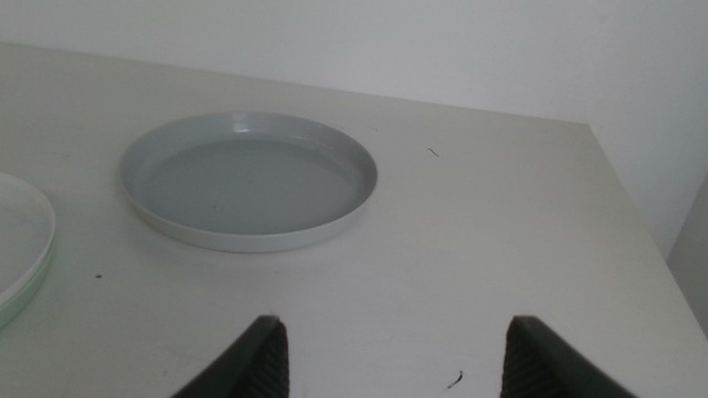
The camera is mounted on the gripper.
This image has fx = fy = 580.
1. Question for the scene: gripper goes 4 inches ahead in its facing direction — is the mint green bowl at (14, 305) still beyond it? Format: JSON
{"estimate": true}
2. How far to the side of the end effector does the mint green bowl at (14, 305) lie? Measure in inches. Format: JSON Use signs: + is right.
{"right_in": -7.6}
